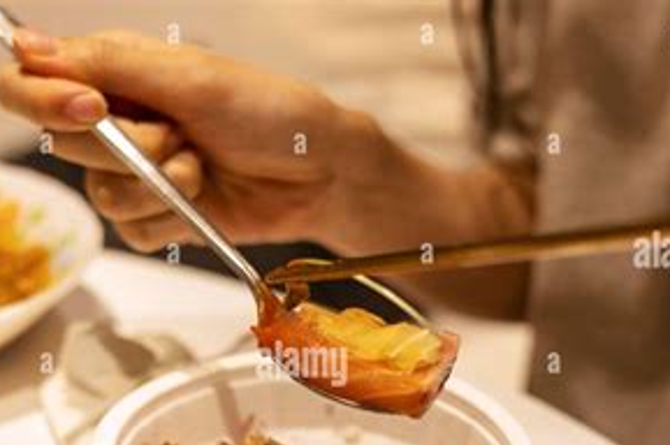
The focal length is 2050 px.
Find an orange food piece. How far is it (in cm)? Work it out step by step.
Position in the image: (358, 355)
Opposite edges: (253, 325), (446, 378)
Size in pixels = √((446 - 253)² + (378 - 325)²) = 200 px
Actual size ≈ 6.0 cm
Distance = focal length × actual size / size in pixels = 2050 × 6.0 / 200 = 61.5 cm
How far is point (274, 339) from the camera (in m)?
0.64
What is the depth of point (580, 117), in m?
0.82
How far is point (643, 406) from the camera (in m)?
0.84
